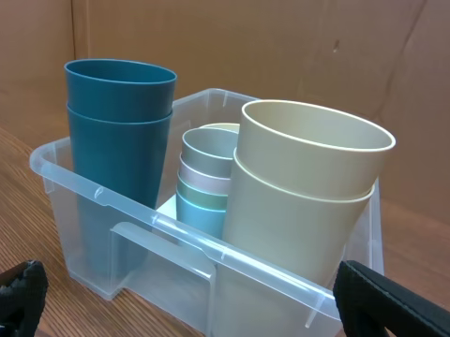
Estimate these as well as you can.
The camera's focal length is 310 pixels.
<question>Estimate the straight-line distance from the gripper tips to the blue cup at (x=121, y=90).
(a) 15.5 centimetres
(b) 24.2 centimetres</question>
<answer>a</answer>
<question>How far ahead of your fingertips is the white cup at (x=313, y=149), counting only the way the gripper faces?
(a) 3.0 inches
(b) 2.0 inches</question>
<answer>a</answer>
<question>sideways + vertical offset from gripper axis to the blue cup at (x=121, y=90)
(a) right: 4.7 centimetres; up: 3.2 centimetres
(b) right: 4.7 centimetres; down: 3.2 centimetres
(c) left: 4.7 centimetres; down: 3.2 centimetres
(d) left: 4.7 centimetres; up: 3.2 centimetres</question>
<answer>d</answer>
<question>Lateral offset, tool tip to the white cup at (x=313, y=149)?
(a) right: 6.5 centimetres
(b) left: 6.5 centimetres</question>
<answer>a</answer>
